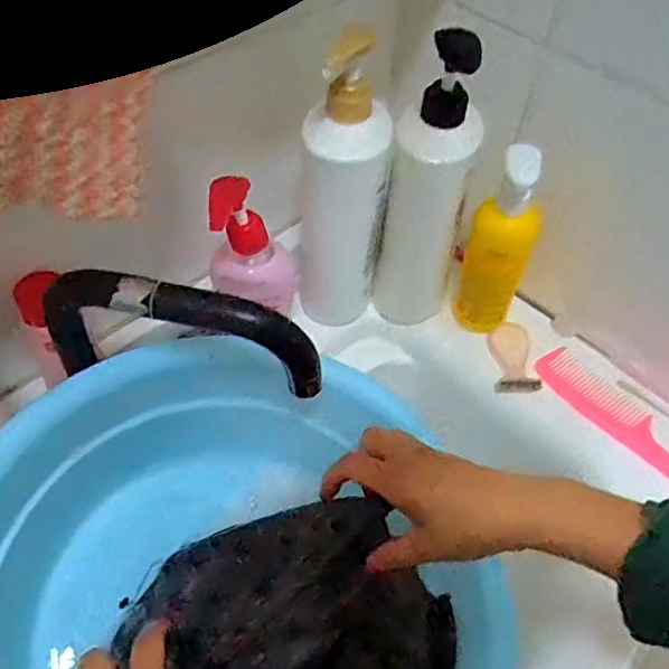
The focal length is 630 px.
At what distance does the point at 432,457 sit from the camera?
1.368ft

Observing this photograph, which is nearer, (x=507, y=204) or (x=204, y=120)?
(x=507, y=204)

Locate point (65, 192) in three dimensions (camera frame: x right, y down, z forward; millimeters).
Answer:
(-145, -76, 339)

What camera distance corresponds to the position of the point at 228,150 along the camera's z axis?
0.606 m

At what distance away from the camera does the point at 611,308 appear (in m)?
0.649

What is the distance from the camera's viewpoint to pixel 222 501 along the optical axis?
561mm

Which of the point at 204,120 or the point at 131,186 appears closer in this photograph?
the point at 131,186

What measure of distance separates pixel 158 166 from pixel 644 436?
50.4 cm

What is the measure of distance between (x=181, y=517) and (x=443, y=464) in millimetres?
258

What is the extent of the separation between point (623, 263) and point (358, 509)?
14.82 inches

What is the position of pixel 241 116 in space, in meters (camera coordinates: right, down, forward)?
(-0.088, -0.206, 0.597)

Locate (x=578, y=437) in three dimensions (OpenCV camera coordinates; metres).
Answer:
(0.225, 0.095, 0.581)

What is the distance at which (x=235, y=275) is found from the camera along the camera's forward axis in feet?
1.739

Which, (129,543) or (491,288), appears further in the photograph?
(491,288)

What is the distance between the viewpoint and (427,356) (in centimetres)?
64.4

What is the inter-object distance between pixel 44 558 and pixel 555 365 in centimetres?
48.7

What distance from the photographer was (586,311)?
66.1cm

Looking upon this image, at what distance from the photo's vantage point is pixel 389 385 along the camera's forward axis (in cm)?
66.1

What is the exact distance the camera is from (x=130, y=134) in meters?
0.342

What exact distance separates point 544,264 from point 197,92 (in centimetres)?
38.4

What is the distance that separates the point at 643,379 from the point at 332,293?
0.311 meters

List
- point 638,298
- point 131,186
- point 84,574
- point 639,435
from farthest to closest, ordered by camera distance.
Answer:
point 638,298 → point 639,435 → point 84,574 → point 131,186

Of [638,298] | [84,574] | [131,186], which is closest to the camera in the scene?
[131,186]
